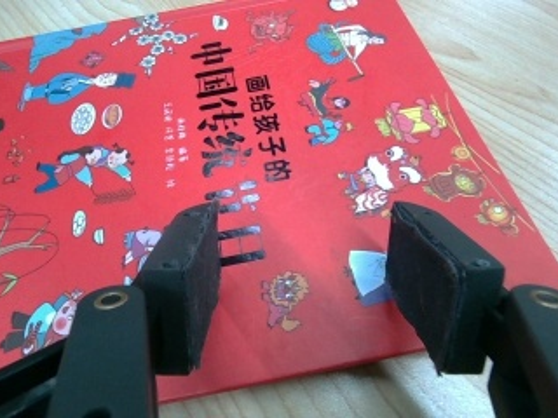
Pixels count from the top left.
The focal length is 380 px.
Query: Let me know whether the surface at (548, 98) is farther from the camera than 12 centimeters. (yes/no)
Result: Yes
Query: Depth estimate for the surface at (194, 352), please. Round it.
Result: 7 centimeters.
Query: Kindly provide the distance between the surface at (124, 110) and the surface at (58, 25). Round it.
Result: ~10 centimeters
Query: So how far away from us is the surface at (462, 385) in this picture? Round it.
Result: 11 centimeters from the camera.
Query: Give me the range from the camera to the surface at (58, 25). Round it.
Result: Roughly 21 centimeters.
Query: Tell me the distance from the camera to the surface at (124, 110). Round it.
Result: Estimated at 15 centimeters.
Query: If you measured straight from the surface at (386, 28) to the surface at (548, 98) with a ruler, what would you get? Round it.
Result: Estimated: 7 centimeters.
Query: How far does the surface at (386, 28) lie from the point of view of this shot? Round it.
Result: I'd estimate 17 centimeters.
